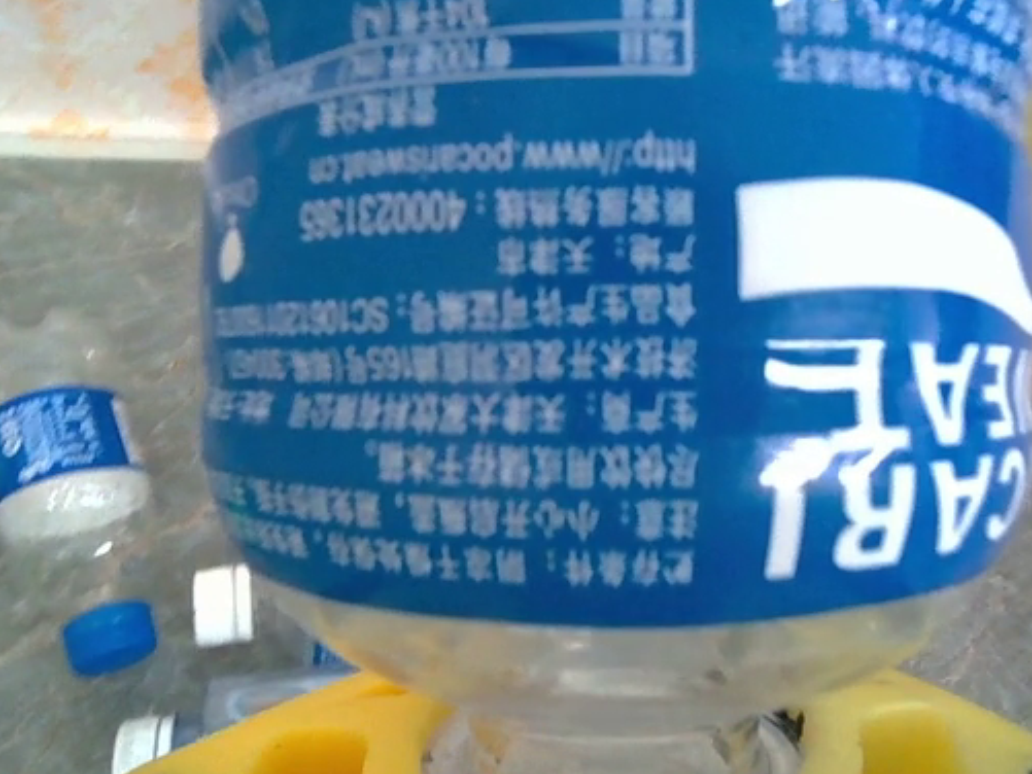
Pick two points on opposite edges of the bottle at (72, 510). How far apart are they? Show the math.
Actual size ~ 15.0 cm
Edge pixels: (31, 327), (109, 670)
Size in the image = sqrt((109 - 31)**2 + (670 - 327)**2) = 352 px
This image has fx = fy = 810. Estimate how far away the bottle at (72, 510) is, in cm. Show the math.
Distance from the camera = focal length * actual size / size in the image = 810 * 15.0 / 352 = 34.5 cm
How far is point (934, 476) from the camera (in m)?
0.06
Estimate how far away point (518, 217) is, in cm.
5.6
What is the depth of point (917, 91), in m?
0.06
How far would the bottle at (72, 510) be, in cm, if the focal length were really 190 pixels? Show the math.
Distance from the camera = focal length * actual size / size in the image = 190 * 15.0 / 352 = 8.1 cm
